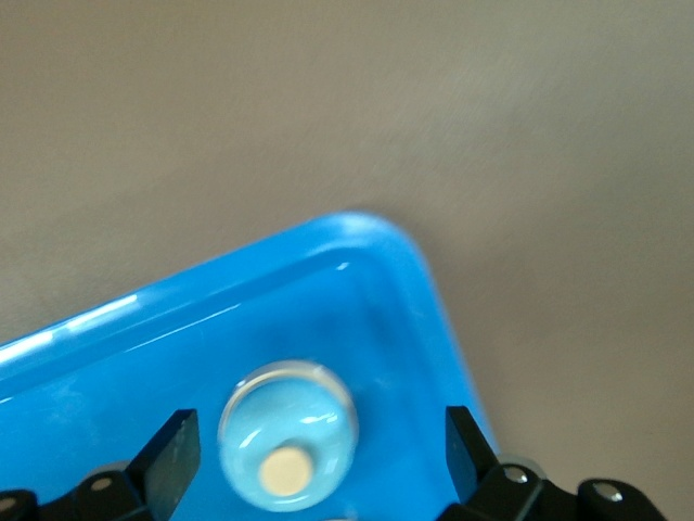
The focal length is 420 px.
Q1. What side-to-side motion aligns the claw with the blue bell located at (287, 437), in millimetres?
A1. The left-right offset of the blue bell located at (287, 437) with respect to the end effector is 14 millimetres to the left.

